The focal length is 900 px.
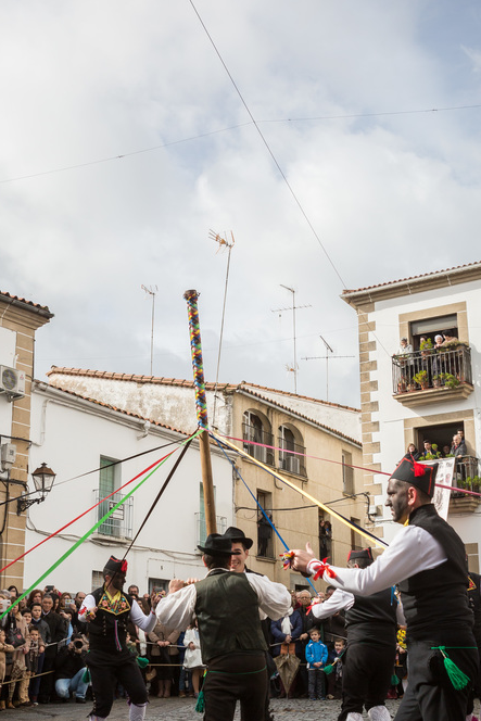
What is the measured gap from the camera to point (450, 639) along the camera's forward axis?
435 cm

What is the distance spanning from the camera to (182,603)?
6.17m

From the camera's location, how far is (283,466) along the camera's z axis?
3122 cm

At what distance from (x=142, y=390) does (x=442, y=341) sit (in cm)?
1049

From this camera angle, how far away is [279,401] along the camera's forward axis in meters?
32.4

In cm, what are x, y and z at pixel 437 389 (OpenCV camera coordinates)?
(474, 71, 2209)

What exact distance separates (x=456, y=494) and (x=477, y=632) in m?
13.4

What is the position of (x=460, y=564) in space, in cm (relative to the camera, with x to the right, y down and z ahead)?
(110, 102, 454)

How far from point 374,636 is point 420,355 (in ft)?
51.8

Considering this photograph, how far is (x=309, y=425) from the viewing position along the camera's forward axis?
3291 cm

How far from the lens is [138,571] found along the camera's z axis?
22.5 m

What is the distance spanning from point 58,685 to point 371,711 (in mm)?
8318

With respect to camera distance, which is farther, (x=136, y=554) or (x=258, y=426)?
(x=258, y=426)

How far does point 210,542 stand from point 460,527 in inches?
635

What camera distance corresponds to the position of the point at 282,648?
14.8 meters

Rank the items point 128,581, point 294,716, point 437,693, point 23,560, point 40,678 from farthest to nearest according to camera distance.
point 128,581 > point 23,560 > point 40,678 > point 294,716 > point 437,693

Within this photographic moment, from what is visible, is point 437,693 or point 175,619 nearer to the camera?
point 437,693

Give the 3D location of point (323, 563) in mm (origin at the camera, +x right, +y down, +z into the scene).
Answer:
(446, 1098, 4870)

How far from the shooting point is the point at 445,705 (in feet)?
13.9

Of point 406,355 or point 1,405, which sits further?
point 406,355

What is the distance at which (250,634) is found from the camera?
19.8 feet

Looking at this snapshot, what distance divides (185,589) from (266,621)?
18.6ft

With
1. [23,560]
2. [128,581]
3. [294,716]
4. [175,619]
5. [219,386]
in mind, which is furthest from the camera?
[219,386]
